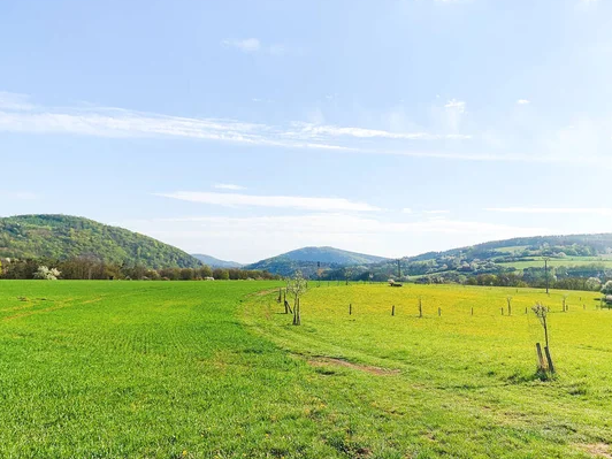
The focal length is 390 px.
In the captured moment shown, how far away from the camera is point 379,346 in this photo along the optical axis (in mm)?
31177

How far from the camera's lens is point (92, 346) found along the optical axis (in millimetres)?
28742

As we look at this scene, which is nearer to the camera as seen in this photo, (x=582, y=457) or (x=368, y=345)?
(x=582, y=457)

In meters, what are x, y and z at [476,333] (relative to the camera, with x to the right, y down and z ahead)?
(19.02, 11.59, 42.51)

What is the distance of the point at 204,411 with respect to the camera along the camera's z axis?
15616 millimetres

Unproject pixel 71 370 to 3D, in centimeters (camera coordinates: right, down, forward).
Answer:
(-1261, 767, 2127)

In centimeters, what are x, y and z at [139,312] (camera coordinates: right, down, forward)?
(-2153, 1084, 5081)

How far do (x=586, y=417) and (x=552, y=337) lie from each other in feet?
99.5

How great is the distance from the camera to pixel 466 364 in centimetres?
2504

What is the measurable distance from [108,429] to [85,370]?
30.5 feet

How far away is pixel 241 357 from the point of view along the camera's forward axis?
86.5 feet

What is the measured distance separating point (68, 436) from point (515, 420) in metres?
16.0

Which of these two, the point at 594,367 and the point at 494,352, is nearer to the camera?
the point at 594,367

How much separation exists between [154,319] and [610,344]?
47289 millimetres

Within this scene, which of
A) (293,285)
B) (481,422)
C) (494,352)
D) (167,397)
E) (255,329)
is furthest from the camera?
(293,285)

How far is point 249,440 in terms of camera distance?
12.8 metres

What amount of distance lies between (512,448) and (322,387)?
9374 millimetres

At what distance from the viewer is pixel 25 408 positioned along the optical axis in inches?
612

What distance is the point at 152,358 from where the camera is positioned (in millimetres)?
25092

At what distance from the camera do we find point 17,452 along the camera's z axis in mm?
11840

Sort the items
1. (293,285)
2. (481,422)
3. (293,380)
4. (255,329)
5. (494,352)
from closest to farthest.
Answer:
1. (481,422)
2. (293,380)
3. (494,352)
4. (255,329)
5. (293,285)

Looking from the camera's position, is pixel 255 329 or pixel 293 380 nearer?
pixel 293 380

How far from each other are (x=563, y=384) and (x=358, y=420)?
1324cm
